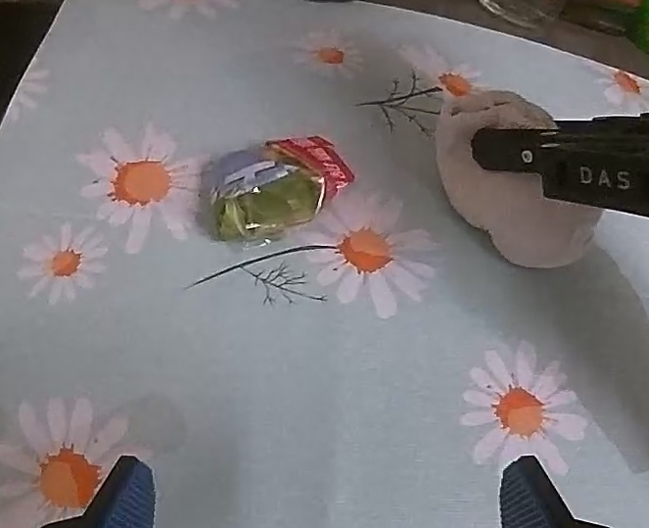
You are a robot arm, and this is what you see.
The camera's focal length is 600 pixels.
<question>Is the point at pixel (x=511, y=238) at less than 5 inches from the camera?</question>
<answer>no</answer>
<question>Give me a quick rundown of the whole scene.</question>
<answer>A table covered with a pale blue-grey cloth printed with white and orange daisies fills most of the view. A small clear packet with green contents and a red end lies on it, and to the right a black gripper arm marked DAS is at a rounded pale object. Two dark fingertips with blue ridged pads show at the bottom edge, and some glass is partly visible at the top right.</answer>
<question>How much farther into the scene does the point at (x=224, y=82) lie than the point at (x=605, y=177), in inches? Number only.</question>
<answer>5.2</answer>
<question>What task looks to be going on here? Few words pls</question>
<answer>Gripper handling a rounded pale object</answer>
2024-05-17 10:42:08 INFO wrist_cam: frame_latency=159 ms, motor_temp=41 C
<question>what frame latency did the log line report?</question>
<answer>The log line reported a frame latency of 159 ms.</answer>
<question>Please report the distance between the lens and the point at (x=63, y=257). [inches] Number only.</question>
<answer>9.4</answer>
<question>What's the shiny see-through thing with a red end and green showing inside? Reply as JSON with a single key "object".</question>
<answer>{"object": "small plastic packet"}</answer>
